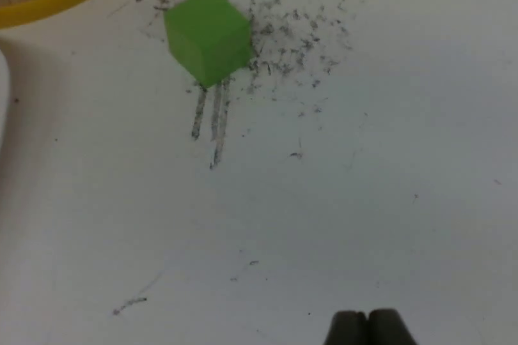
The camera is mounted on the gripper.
Prompt: Before the grasp: does the green block at [207, 26] fit within a 3 inches grip aperture? Return JSON.
Response: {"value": true}

